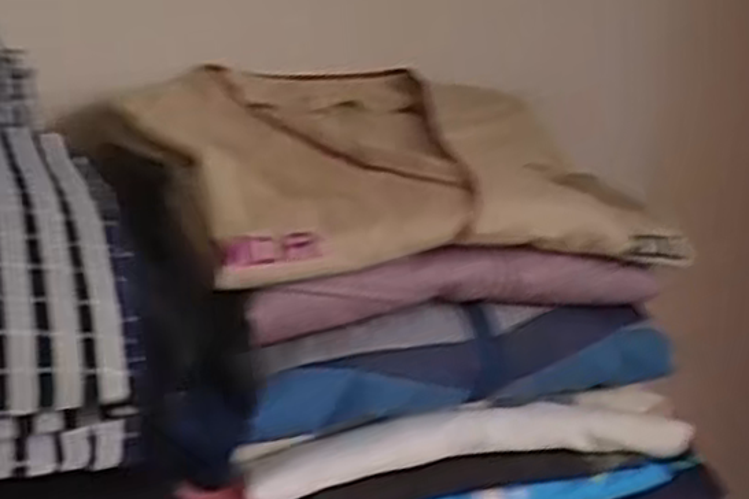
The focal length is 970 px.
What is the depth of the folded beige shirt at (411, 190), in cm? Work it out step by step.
Endpoints: (57, 127), (690, 257)
Actual size ≈ 39.2 cm
Size in pixels = √((690 - 57)² + (257 - 127)²) = 646 px
Distance from the camera = focal length · actual size / size in pixels = 970 · 39.2 / 646 = 58.9 cm
